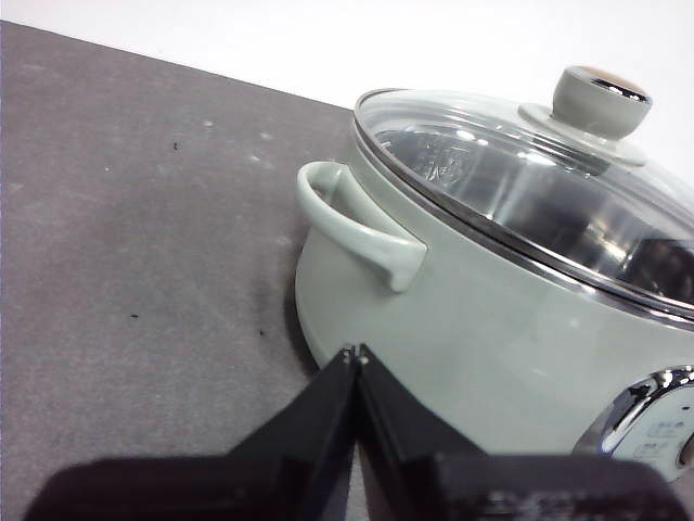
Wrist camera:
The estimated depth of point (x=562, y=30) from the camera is 0.780 m.
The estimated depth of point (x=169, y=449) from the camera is 0.221 m.
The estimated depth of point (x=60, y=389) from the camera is 0.229 m.
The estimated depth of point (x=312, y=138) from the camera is 0.602 m.
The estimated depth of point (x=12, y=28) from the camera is 0.584 m.
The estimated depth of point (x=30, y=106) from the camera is 0.438 m.
